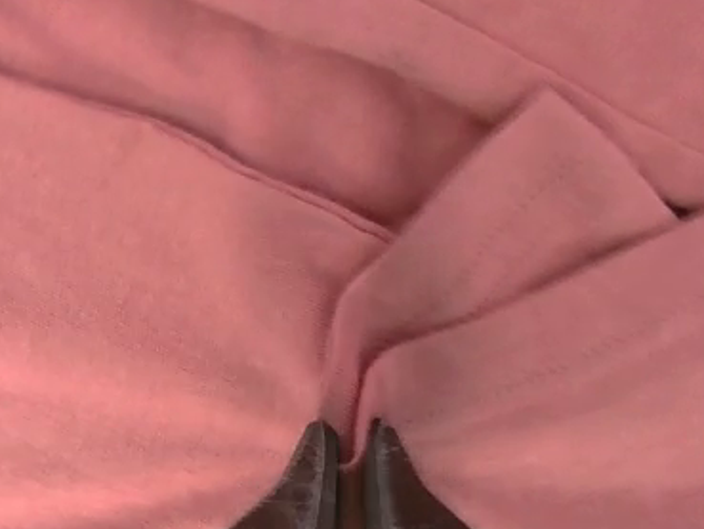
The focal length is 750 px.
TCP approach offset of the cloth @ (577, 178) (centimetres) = 3
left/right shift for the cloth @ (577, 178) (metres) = right 0.04
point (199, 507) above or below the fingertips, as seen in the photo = below
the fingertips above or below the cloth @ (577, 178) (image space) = below
